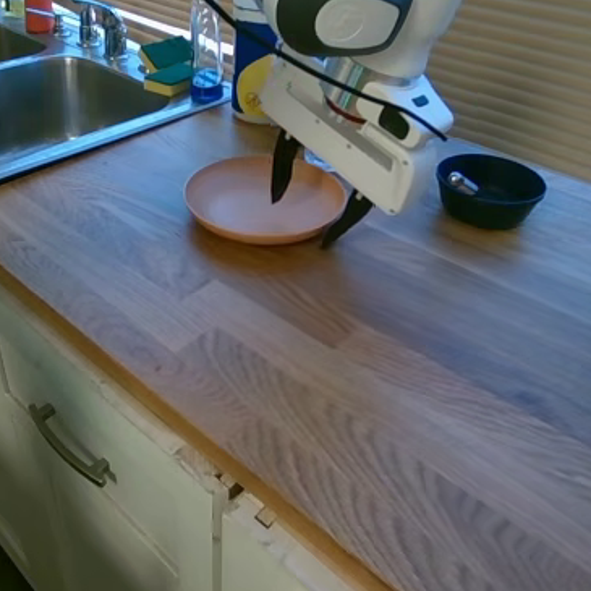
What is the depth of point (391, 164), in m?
0.587
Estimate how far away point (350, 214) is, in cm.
64.7
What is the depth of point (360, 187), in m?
0.619
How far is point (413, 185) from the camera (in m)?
0.570
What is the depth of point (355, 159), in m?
0.612
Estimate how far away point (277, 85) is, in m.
0.657
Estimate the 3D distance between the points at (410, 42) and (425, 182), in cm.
12.8
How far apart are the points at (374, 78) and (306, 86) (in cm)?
9.6
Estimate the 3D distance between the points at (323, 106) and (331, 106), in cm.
2.7
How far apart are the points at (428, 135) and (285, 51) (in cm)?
18.5
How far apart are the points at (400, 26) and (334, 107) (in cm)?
11.8
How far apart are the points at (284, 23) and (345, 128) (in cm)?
16.5
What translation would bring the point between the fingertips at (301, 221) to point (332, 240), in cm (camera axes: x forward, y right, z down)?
-4.0, 2.7, 2.0
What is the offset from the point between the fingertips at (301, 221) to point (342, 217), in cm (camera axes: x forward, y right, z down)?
-6.0, 3.4, -0.4
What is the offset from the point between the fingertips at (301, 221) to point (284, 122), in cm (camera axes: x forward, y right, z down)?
-5.0, -2.5, -10.4
